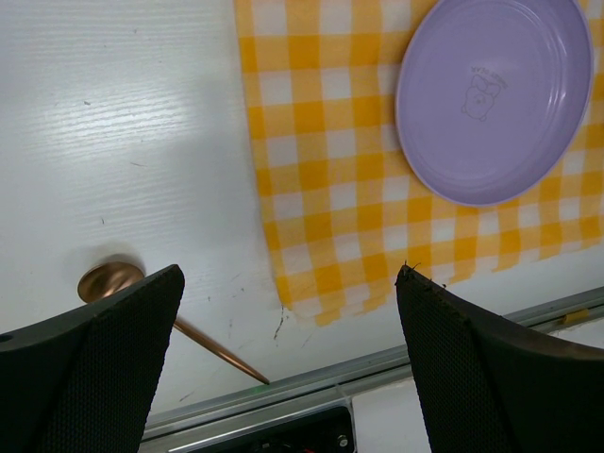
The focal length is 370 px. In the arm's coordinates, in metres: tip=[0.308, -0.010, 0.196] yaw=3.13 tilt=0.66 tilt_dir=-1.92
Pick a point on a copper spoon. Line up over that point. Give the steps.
Copper spoon: at (106, 278)
Where the gripper would land: (244, 193)
Gap right in the image ≈ -0.114 m
Gap up in the image ≈ -0.060 m
Image right, in the arm's axes = (cos(yaw), sin(yaw)) = (cos(3.13), sin(3.13)) = (-1.000, 0.012)
Image up, in the arm's axes = (-sin(yaw), cos(yaw)) = (-0.012, -1.000)
Move = gap right × image right + gap up × image up = -0.114 × (-1.000, 0.012) + (-0.060) × (-0.012, -1.000) = (0.115, 0.059) m
Goal = tip + move = (0.308, -0.010) + (0.115, 0.059) = (0.423, 0.049) m
Length of the move = √(0.115² + 0.059²) = 0.129 m
Lined up before moving (within 0.02 m)? 0.129 ≥ 0.02, so no
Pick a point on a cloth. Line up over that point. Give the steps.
Cloth: at (349, 214)
Where the gripper would land: (244, 193)
Gap right in the image ≈ 0.097 m
Gap up in the image ≈ -0.022 m
Image right, in the arm's axes = (cos(yaw), sin(yaw)) = (cos(3.13), sin(3.13)) = (-1.000, 0.012)
Image up, in the arm's axes = (-sin(yaw), cos(yaw)) = (-0.012, -1.000)
Move = gap right × image right + gap up × image up = 0.097 × (-1.000, 0.012) + (-0.022) × (-0.012, -1.000) = (-0.097, 0.023) m
Goal = tip + move = (0.308, -0.010) + (-0.097, 0.023) = (0.211, 0.013) m
Length of the move = √((-0.097)² + 0.023²) = 0.100 m
Lined up before moving (within 0.02 m)? 0.100 ≥ 0.02, so no
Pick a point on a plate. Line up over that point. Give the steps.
Plate: at (494, 90)
Where the gripper would land: (244, 193)
Gap right in the image ≈ 0.234 m
Gap up in the image ≈ 0.092 m
Image right, in the arm's axes = (cos(yaw), sin(yaw)) = (cos(3.13), sin(3.13)) = (-1.000, 0.012)
Image up, in the arm's axes = (-sin(yaw), cos(yaw)) = (-0.012, -1.000)
Move = gap right × image right + gap up × image up = 0.234 × (-1.000, 0.012) + 0.092 × (-0.012, -1.000) = (-0.235, -0.089) m
Goal = tip + move = (0.308, -0.010) + (-0.235, -0.089) = (0.073, -0.099) m
Length of the move = √((-0.235)² + (-0.089)²) = 0.251 m
Lined up before moving (within 0.02 m)? 0.251 ≥ 0.02, so no
